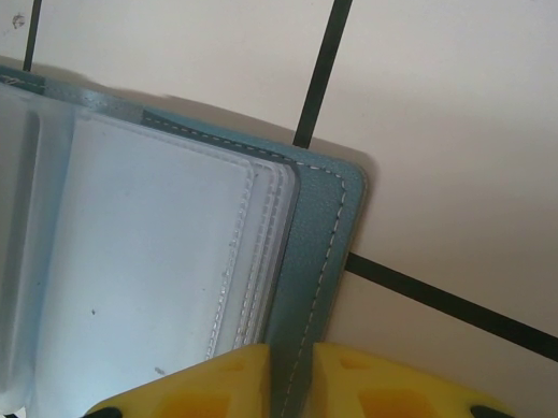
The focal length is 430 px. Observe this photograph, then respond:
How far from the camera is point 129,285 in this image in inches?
3.99

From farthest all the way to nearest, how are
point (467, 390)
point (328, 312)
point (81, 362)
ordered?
point (81, 362) > point (328, 312) > point (467, 390)

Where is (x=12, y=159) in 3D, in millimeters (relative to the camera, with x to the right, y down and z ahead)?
(-73, -14, 116)

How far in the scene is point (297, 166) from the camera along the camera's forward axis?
3.39 inches

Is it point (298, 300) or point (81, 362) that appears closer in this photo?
point (298, 300)

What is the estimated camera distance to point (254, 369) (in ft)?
0.252

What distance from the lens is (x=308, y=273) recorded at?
0.089m

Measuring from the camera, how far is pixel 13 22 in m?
0.135

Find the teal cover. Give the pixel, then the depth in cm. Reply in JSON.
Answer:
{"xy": [317, 257], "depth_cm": 8.8}

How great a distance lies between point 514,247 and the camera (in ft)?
0.240

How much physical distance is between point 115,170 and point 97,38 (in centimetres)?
4.5

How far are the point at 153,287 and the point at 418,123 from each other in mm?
68

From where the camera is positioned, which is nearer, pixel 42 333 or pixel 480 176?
pixel 480 176

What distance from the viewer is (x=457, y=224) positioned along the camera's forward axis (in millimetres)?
77

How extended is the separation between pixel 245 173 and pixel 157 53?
0.046 metres

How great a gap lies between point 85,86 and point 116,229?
48mm

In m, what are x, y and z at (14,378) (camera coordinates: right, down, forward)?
(-0.077, 0.050, 0.124)

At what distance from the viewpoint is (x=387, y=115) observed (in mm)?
82
